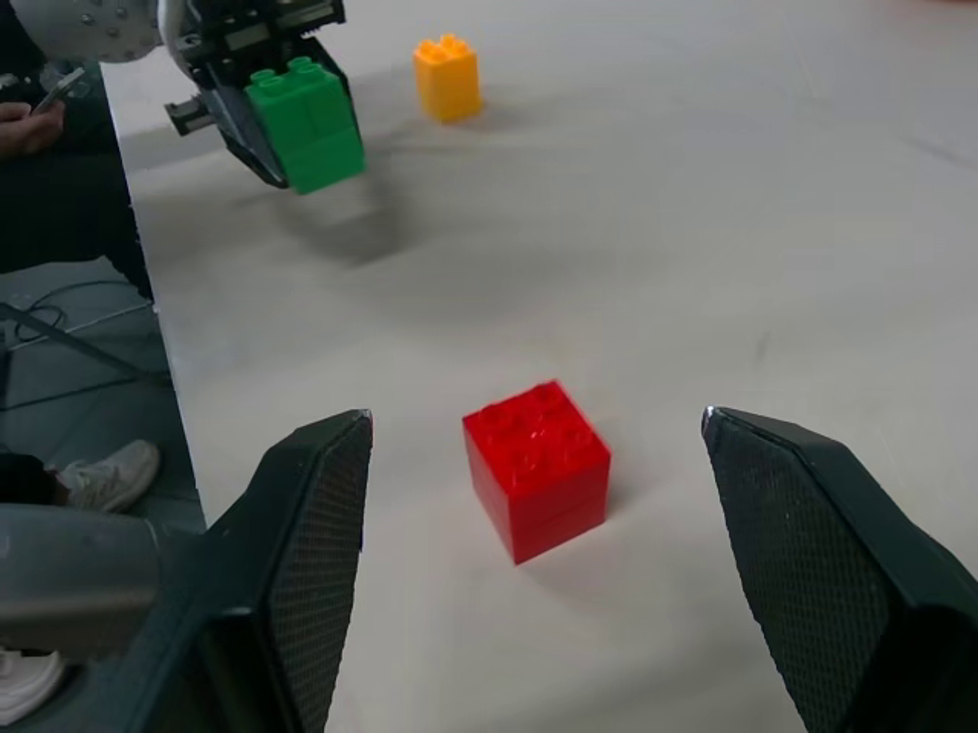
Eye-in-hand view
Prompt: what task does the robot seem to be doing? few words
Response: Picking up toy building blocks

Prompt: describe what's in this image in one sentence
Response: A wrist camera view of two dark gripper fingers on either side of a red toy brick block on a white table, with another gripper holding a green block near a yellow-orange one in the background.

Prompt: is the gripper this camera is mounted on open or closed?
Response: The gripper is open.

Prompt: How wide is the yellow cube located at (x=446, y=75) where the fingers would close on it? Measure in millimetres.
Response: 41 mm

